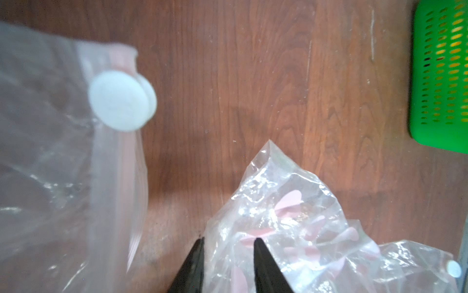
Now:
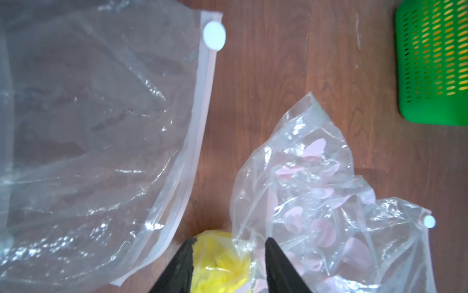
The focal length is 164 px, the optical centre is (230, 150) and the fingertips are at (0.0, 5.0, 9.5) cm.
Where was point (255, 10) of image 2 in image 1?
[237, 8]
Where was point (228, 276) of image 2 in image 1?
out of view
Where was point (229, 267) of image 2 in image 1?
out of view
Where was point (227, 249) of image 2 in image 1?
out of view
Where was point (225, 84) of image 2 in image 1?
[192, 130]
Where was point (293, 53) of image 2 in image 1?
[292, 71]
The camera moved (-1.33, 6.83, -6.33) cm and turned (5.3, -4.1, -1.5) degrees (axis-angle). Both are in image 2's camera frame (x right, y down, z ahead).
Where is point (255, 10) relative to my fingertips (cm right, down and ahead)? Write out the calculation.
Same point in image 1: (237, 8)
Lens distortion: small, but non-square pixels can throw off triangulation
Estimated depth ≈ 20.3 cm
Right of the camera ≈ 3.1 cm
Down from the camera ≈ -16.2 cm
From the fingertips = (right, down, depth) − fingertips = (3.1, -16.2, 20.3) − (0.0, 5.0, 9.5) = (3.1, -21.2, 10.8) cm
If I closed now, would that point be between the fingertips? no
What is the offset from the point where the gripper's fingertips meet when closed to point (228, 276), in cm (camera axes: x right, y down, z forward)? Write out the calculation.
Same point in image 1: out of view, so can't triangulate
Estimated depth ≈ 14.4 cm
Right of the camera ≈ -0.2 cm
Down from the camera ≈ 10.3 cm
From the fingertips = (right, down, depth) − fingertips = (-0.2, 10.3, 14.4) − (0.0, 5.0, 9.5) = (-0.2, 5.3, 4.9) cm
If I closed now, would that point be between the fingertips? no
